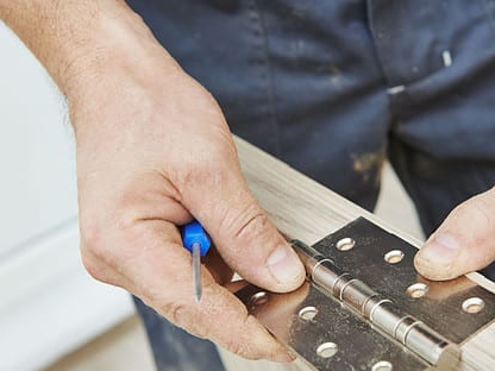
### How much is the width of the hinge barrel, in cm? Tell me briefly.
Roughly 1.2 centimeters.

### Guess how far the hinge barrel is from the lens. (Unit: cm) Tell me briefly.
Maybe 52.3 centimeters.

### gripper aperture needed for the blue-handled awl, in cm? Answer in a sentence.
I'd estimate 1.3 centimeters.

### Report the depth value at the metal door hinge. (Unit: cm) Tell me briefly.
Close to 52.4 centimeters.

